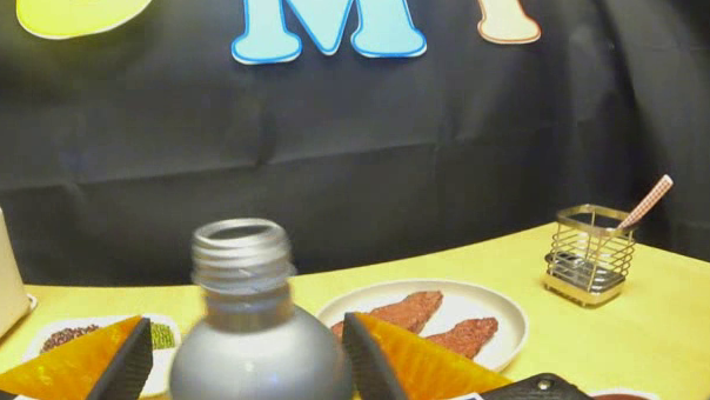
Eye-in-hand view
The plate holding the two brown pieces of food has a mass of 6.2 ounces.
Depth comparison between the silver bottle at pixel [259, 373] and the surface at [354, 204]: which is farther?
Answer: the surface at [354, 204]
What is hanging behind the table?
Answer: A dark cloth or sheet with colorful letter shapes on it hangs behind the table.
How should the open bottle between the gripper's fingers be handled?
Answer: Keep it upright and grip it gently, since it has no cap and anything inside could spill.
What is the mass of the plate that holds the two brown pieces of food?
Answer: The plate has a mass of 6.2 ounces.
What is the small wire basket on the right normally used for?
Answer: Holding utensils or small items
